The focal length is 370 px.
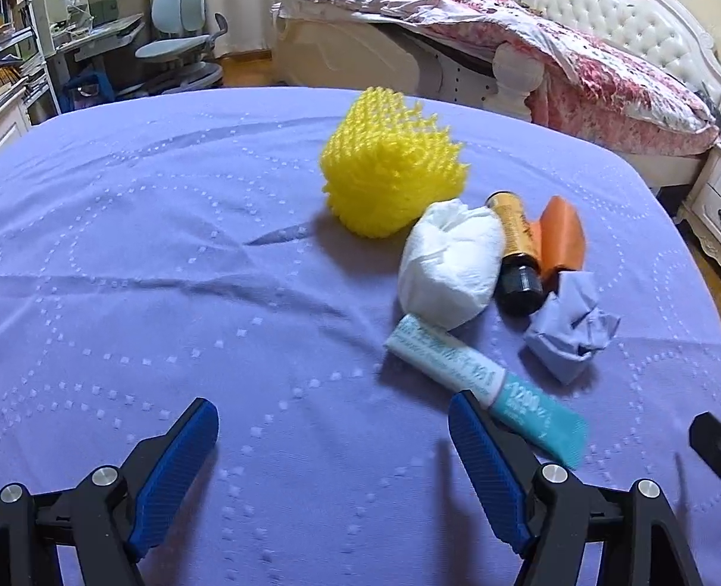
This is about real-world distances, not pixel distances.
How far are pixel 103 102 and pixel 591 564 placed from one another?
210.8 centimetres

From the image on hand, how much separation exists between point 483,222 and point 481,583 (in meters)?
0.141

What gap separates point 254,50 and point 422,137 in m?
2.805

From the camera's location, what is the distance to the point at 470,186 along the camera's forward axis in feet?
0.738

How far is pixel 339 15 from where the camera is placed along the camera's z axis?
0.928 meters

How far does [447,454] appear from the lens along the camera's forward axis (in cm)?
11.8

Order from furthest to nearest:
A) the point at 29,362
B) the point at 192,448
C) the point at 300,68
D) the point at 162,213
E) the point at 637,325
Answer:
the point at 300,68 > the point at 162,213 > the point at 637,325 > the point at 29,362 > the point at 192,448

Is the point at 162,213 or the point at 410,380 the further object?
the point at 162,213

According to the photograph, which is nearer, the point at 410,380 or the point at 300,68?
the point at 410,380

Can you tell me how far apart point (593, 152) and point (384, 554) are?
0.381 m

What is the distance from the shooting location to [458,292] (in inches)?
4.82

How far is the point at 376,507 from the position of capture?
0.105m

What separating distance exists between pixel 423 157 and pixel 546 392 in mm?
114

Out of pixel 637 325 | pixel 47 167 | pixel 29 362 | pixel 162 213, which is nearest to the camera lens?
pixel 29 362

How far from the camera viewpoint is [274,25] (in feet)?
5.328

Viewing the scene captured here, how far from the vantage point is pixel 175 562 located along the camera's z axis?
83 mm

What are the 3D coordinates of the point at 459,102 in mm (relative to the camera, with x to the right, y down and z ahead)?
(232, -429, 728)

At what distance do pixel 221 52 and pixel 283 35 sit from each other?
0.874 meters

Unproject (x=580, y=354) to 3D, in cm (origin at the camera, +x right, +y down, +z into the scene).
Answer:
(9.6, 2.5, 13.7)

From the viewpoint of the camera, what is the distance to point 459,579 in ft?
0.292

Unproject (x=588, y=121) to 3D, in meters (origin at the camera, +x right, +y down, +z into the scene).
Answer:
(0.541, -0.402, 0.664)

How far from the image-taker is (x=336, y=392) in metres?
0.131

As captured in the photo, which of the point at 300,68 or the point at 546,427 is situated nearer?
the point at 546,427
